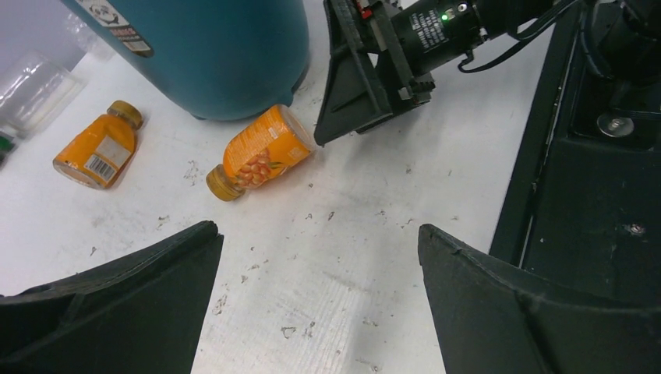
The horizontal direction the bottle seen at (x=93, y=160) must move in the image to reach the teal bin seen at (x=217, y=50) is right.
The way the teal bin seen at (x=217, y=50) must go, vertically in the frame, to land at the bottle seen at (x=93, y=160) is down.
